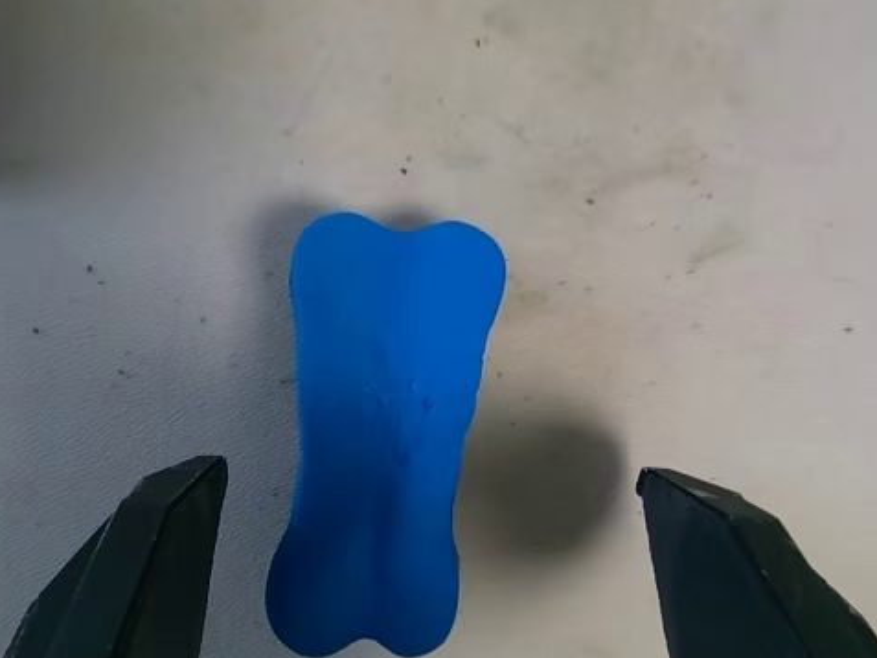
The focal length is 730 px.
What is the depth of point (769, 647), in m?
0.083
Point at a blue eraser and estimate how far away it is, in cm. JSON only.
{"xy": [381, 447], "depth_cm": 11.7}
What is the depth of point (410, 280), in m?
0.116
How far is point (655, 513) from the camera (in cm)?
11.7
